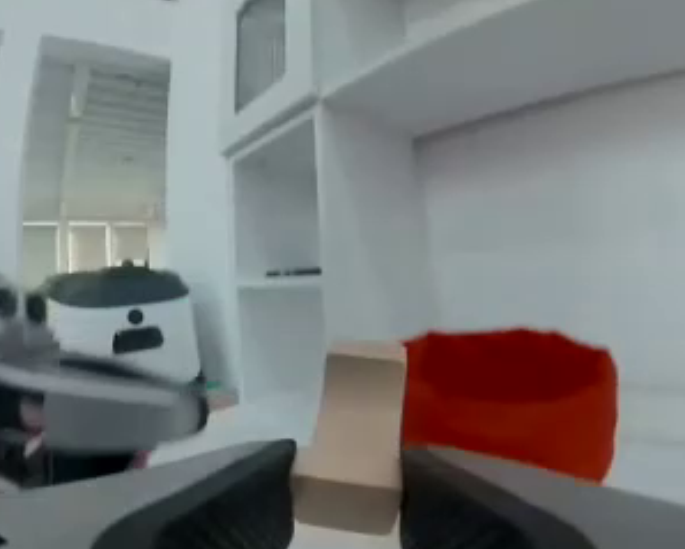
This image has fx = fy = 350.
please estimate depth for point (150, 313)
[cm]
101 cm

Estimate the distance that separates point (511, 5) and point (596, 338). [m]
0.42 m

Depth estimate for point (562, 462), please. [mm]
149 mm

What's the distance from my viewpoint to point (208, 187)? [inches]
52 in

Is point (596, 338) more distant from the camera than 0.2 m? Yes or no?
yes

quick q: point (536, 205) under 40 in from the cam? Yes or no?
yes

